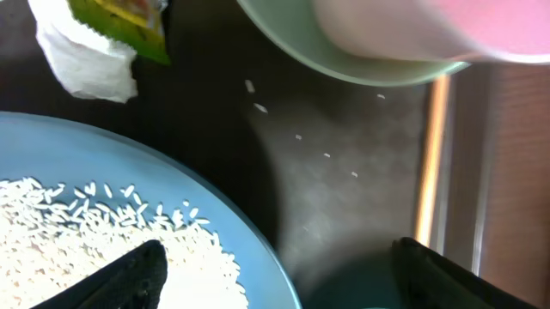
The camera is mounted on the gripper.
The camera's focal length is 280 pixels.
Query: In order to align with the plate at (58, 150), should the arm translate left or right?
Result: left
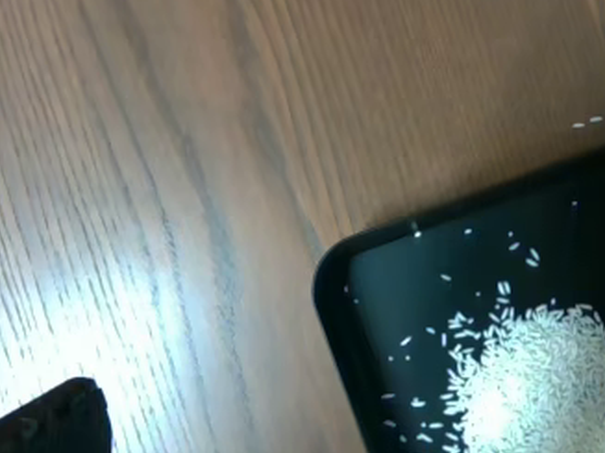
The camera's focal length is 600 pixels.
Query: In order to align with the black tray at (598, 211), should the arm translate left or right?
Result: right
